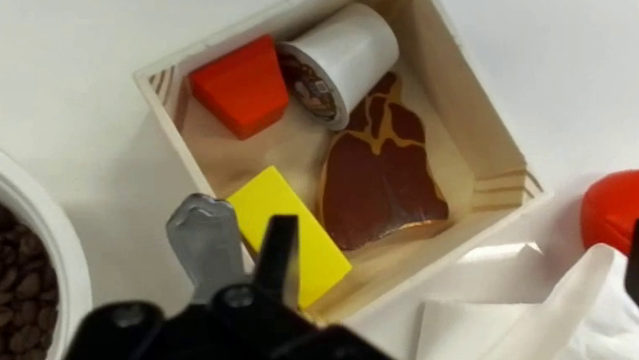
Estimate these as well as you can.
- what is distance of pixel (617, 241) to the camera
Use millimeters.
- 290 mm.
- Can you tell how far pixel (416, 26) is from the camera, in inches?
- 11.3 in.
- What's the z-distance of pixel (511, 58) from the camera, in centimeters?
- 33.4 cm.
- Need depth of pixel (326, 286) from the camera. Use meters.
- 0.269 m.
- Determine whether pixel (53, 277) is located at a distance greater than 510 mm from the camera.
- Nope.
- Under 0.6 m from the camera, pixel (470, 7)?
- Yep.
